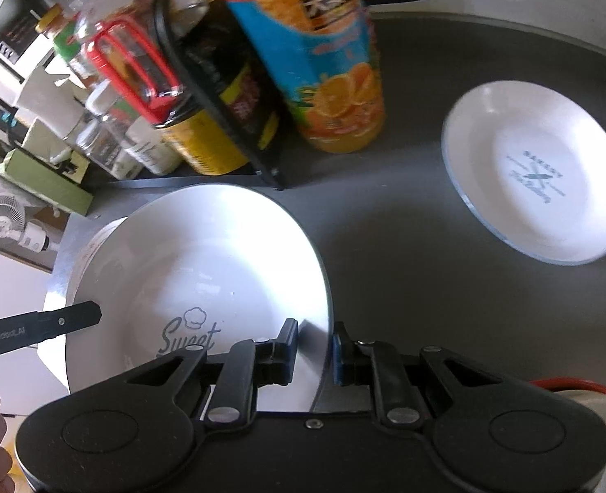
> Estimate depth: the surface at [172, 338]. [cm] No need to be exact.
18 cm
> i need the depth for the surface at [172, 238]
[cm] No need to be exact.
20 cm
> Depth reading at the surface at [296, 37]? [cm] No need to be exact.
15 cm
> Measure how far the surface at [71, 198] and the surface at [496, 230] are from each other. [cm] No need to be exact.
53 cm
